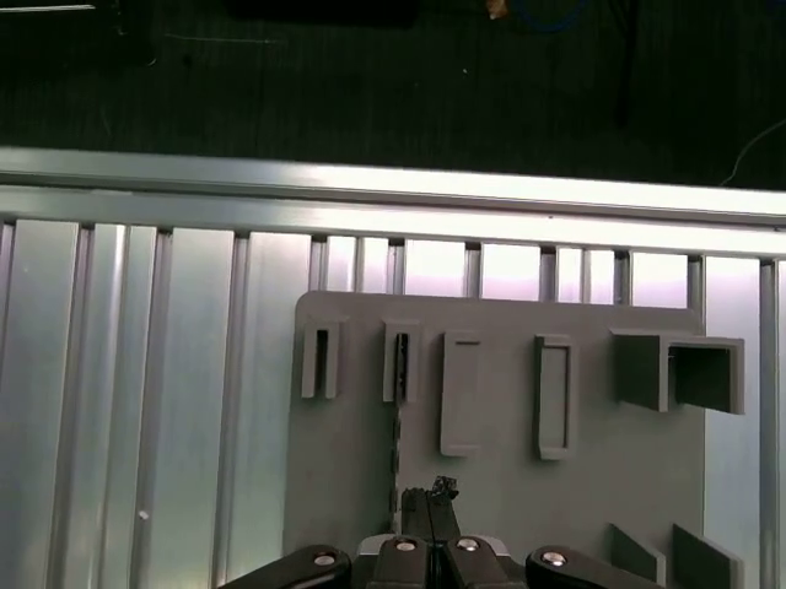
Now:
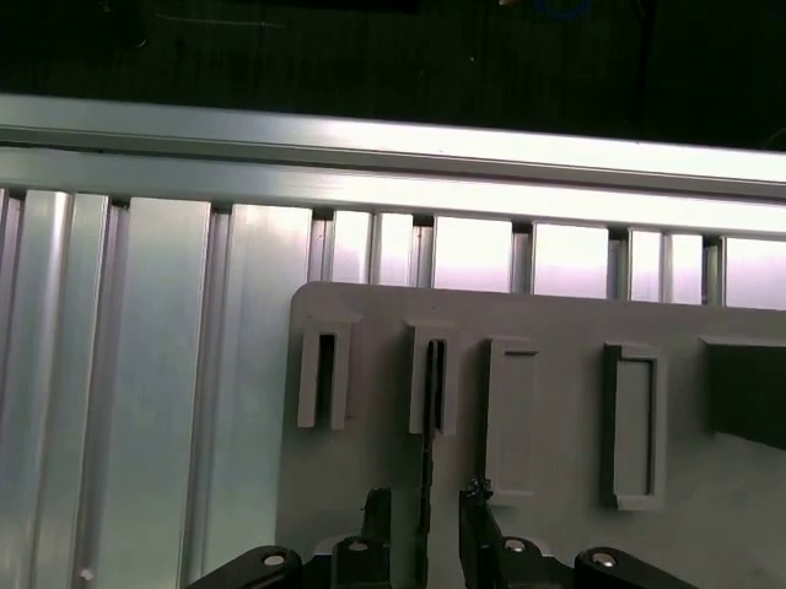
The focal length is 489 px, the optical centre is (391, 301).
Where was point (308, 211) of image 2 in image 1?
[308, 236]
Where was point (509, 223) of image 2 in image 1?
[462, 244]
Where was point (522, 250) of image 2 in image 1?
[475, 263]
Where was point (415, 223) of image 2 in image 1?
[391, 244]
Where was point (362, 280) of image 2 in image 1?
[350, 288]
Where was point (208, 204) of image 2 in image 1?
[232, 232]
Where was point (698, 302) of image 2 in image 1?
[609, 302]
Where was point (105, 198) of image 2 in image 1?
[153, 228]
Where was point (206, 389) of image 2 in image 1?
[233, 373]
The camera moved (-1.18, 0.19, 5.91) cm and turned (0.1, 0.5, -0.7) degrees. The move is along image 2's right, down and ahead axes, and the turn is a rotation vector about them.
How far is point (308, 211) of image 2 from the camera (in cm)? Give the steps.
In image 1: (308, 236)
Lens distortion: small
Corrected for the turn = (308, 236) rotated by (-0.1, -0.5, 0.7) degrees = (304, 236)
Shift in y = 236 − 211 = 25 px
Pixels from centre = 236 − 301 = -65 px
Depth = (focal length × move down − pixels from centre × move ahead) / shift = (489 × 0.19 − (-65) × 5.91) / 25 = (92.91 − (-384.15)) / 25 = 477.06 / 25 = 19.1 cm
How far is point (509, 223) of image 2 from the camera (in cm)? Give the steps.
In image 1: (462, 244)
Lens distortion: small
Corrected for the turn = (462, 244) rotated by (-0.1, -0.5, 0.7) degrees = (458, 246)
Shift in x = 458 − 509 = -51 px
Pixels from centre = 458 − 391 = 67 px
Depth = (focal length × move right − pixels from centre × move ahead) / shift = (489 × (-1.18) − 67 × 5.91) / (-51) = (-577.02 − 395.97) / (-51) = -972.99 / (-51) = 19.1 cm
